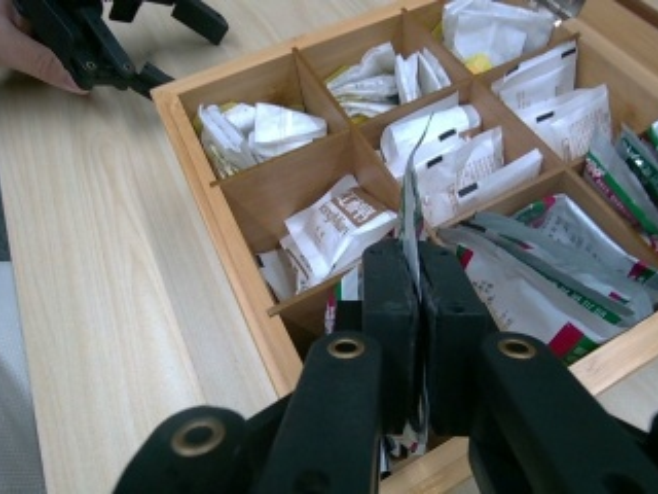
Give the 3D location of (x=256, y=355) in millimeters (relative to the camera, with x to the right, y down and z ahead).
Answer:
(-37, 56, 237)

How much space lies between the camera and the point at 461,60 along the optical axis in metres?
0.251

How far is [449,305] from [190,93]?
208 mm

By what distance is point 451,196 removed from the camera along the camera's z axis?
0.203m

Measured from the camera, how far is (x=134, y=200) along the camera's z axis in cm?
29.9

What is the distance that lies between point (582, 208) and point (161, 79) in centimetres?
27.4

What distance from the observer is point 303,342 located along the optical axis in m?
0.199

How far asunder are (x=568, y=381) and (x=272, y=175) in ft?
0.568

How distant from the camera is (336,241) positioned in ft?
0.661

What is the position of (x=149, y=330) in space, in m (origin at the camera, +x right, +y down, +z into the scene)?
(-0.097, 0.045, 0.251)

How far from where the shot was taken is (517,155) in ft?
0.683

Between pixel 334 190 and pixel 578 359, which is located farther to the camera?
pixel 334 190

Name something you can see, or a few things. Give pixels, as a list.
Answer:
- tea packet [408,213]

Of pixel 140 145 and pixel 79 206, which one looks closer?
pixel 79 206

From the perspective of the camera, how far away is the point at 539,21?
243mm

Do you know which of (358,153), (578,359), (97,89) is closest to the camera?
(578,359)

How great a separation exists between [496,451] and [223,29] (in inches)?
14.90

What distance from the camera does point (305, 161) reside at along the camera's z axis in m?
0.216
